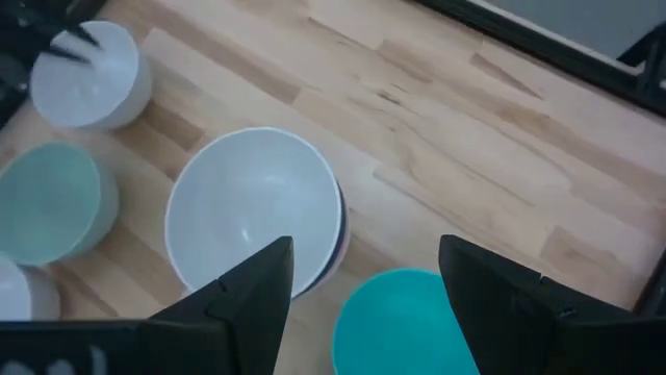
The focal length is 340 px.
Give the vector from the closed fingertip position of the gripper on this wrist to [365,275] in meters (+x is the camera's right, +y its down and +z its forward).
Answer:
(0.028, 0.086, 0.300)

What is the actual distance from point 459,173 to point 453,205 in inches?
1.65

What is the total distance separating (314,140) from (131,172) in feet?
0.88

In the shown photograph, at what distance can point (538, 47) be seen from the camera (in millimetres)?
433

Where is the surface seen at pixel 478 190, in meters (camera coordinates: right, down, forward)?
(0.177, 0.001, 0.415)

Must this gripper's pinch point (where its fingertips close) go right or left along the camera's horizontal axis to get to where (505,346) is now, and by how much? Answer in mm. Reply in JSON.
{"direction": "right", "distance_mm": 27}

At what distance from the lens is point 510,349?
7.2 centimetres

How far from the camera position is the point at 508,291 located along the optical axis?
71 millimetres

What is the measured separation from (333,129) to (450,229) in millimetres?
196

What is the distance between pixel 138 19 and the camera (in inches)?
21.11

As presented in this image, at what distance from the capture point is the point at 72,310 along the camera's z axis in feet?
1.46

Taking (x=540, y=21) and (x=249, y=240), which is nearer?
(x=249, y=240)

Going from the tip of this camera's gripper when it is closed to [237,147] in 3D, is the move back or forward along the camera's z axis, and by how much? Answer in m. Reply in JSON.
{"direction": "forward", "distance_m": 0.188}

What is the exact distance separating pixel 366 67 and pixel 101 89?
382mm

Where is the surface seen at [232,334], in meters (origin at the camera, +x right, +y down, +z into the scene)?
(-0.018, 0.025, 0.058)

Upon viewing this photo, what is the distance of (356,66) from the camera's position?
18.52 inches

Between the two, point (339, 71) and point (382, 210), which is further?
point (339, 71)

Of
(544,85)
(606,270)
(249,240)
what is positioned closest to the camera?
(249,240)

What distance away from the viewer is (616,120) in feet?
1.35

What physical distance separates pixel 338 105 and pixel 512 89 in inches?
8.93

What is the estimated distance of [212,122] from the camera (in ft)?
1.57

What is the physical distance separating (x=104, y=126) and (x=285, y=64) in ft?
0.83

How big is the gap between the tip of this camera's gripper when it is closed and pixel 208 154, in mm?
224

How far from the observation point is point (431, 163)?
16.88 inches

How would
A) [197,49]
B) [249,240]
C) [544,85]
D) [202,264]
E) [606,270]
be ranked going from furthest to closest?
[197,49] > [544,85] > [606,270] > [249,240] > [202,264]

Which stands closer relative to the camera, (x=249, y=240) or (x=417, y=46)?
(x=249, y=240)

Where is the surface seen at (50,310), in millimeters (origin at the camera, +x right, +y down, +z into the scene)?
(-347, 149, 410)
